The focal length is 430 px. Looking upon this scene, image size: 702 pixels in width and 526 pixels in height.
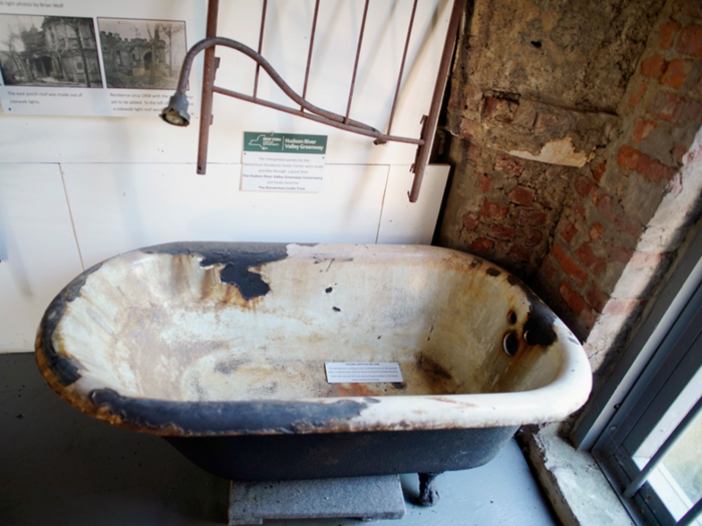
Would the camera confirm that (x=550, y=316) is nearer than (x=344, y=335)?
Yes

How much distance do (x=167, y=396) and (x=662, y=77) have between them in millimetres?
1773

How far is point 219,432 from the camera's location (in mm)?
917

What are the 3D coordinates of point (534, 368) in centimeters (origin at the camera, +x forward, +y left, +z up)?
(134, -58, -33)

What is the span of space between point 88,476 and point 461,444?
4.01 ft

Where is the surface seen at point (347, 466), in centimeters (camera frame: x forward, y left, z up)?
(120, 1, -57)

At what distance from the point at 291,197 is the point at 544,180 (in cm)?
97

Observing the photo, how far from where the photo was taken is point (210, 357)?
1636mm

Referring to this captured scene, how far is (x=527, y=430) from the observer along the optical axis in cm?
168

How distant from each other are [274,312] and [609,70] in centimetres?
140

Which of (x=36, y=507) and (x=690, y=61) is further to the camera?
(x=36, y=507)

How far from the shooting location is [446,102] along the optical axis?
1.68 metres

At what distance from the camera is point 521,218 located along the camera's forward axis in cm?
169

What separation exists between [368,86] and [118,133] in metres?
0.88

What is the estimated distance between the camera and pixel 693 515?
47.4 inches

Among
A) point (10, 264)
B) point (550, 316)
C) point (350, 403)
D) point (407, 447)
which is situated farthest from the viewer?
point (10, 264)

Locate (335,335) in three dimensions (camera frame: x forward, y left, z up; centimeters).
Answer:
(173, 6, -29)

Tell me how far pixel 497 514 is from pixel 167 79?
182cm

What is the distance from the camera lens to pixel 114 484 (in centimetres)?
141

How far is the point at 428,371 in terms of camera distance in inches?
68.1

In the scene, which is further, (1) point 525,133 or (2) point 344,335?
(2) point 344,335

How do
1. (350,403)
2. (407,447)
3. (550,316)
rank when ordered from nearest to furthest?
(350,403), (407,447), (550,316)

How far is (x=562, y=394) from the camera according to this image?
1076 millimetres
